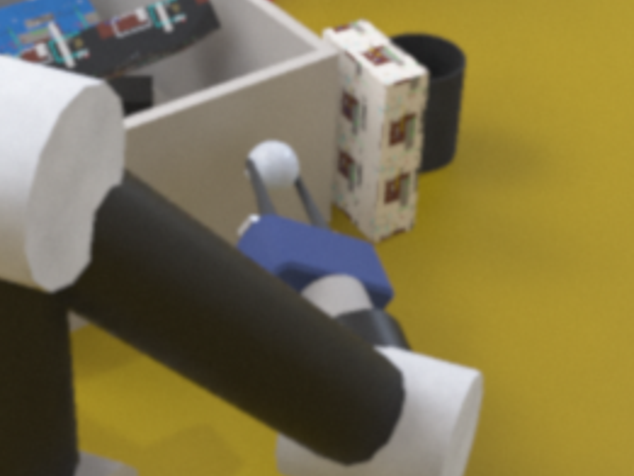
Question: What is the distance between pixel [98, 338] and the box @ [377, 129], measured point to point? Give it in feet. A rough figure will do. Spell it out.
Answer: One foot.

Question: What is the distance between pixel [180, 183] and pixel [450, 377], measured point to point? Give it in feet. A rough figure will do. Spell it out.
Answer: One foot.

Question: What is the distance between pixel [506, 431] and pixel [217, 166], measured point to point? Give it in feet. A rough figure will do. Spell it out.
Answer: One foot.

Question: How far from the camera would you say the ball @ [275, 166] is? Give it in feet. A rough figure will do. Spell it out.
Answer: Four feet.

Question: What's the camera depth reading for the box @ [377, 129]? Give it in feet. A rough figure will do. Spell it out.
Answer: Four feet.

Question: If I'm looking through this camera, how far away is pixel [217, 166]? Give it in feet. A rough figure will do. Spell it out.
Answer: Four feet.

